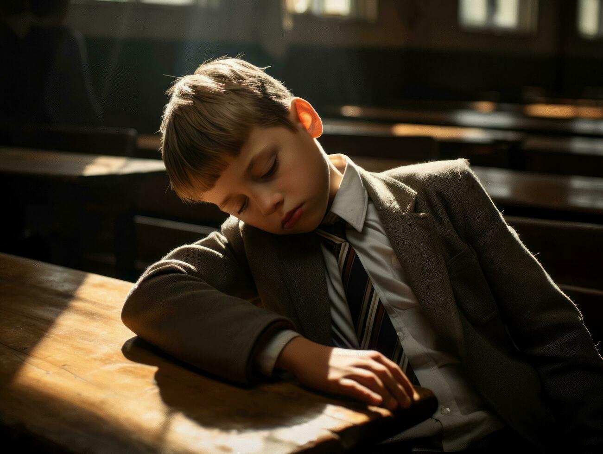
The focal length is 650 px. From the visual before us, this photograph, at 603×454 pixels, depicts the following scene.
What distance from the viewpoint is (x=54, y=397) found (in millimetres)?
771

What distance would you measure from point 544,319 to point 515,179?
144 centimetres

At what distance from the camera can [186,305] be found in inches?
37.7

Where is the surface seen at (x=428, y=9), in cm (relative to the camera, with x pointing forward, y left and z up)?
(1127, -219, 375)

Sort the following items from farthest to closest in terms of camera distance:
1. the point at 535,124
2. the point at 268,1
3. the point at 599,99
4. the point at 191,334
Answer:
the point at 599,99
the point at 268,1
the point at 535,124
the point at 191,334

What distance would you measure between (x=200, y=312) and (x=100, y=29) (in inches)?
177

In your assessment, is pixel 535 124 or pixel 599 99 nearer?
pixel 535 124

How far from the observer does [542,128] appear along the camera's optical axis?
458 centimetres

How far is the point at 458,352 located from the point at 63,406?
0.62m

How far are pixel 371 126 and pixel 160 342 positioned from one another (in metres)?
4.25

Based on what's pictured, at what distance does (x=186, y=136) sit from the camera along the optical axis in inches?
42.5

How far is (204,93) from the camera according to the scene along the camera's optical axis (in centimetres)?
110

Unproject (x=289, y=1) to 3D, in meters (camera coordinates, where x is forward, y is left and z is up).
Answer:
(8.71, 0.15, 3.00)

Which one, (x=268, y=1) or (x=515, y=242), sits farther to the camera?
(x=268, y=1)

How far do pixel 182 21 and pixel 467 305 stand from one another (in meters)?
5.51

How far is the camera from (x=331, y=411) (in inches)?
30.0

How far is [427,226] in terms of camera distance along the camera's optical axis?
1.13 meters

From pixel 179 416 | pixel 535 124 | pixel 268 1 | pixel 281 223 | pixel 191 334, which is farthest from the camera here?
pixel 268 1

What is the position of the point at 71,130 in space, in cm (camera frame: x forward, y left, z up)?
(323, 114, 47)

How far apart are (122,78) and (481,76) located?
8.83 meters

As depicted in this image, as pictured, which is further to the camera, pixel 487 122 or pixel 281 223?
pixel 487 122

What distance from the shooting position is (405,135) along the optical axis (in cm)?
294

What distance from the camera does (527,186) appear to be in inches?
91.5
